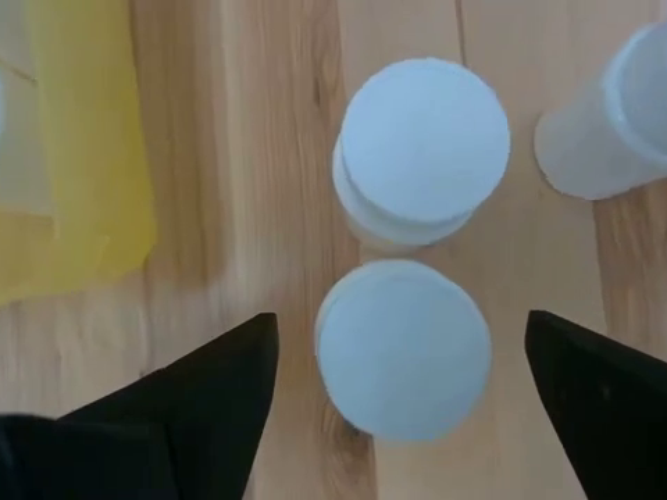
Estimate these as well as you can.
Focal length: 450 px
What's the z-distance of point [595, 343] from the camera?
3.2 inches

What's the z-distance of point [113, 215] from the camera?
5.2 inches

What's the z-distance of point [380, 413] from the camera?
3.5 inches

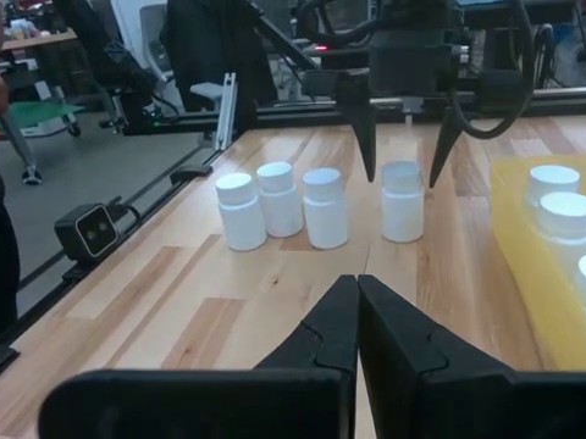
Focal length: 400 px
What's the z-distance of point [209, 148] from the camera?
28.9 inches

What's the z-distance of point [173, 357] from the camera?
11.6 inches

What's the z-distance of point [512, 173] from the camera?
13.4 inches

